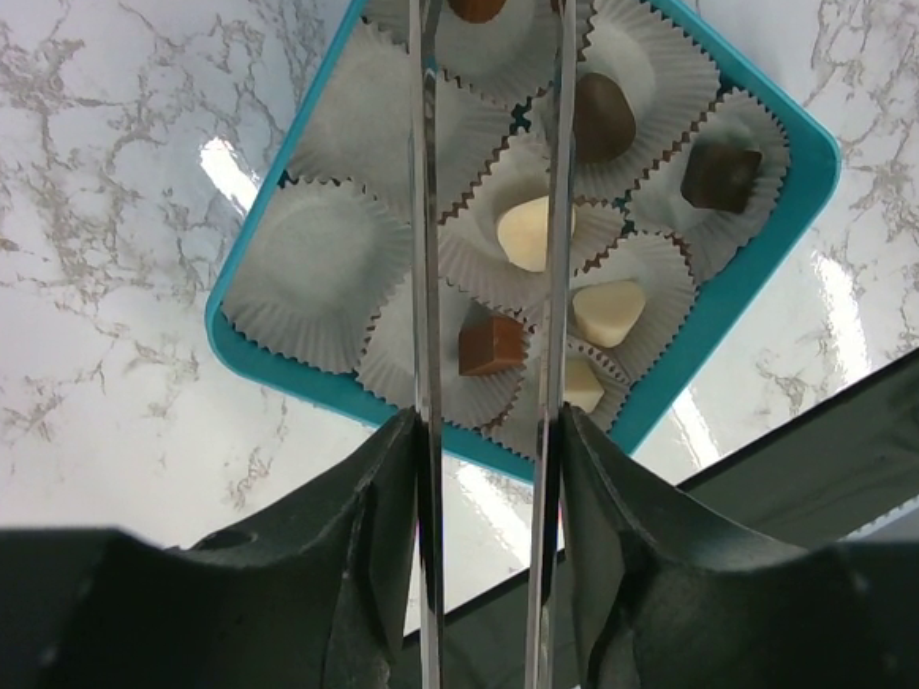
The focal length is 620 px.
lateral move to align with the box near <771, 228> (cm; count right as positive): 12
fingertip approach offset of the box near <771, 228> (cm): 12
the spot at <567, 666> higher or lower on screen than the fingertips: lower
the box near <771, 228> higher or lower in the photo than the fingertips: higher
